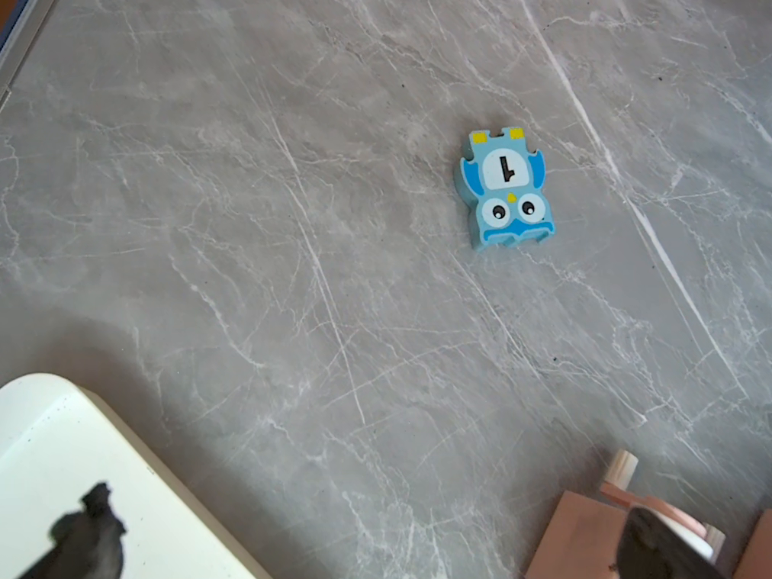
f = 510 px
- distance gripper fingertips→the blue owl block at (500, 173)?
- 25.4 cm
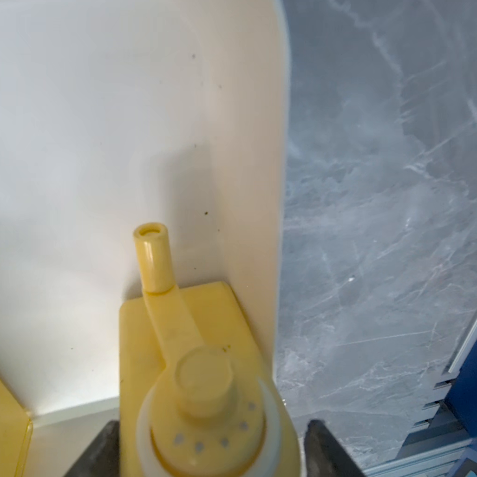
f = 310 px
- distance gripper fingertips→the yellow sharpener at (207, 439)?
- 3.4 cm
